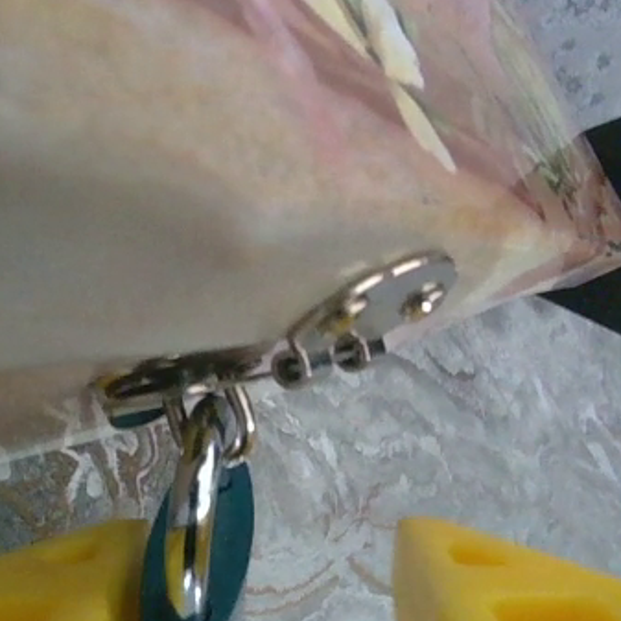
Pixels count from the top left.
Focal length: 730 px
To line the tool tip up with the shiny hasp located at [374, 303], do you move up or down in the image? Go up.
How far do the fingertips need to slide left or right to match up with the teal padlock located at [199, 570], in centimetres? That's 0.8 cm to the left.
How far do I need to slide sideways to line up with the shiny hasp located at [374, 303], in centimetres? Probably 0.9 cm to the right.
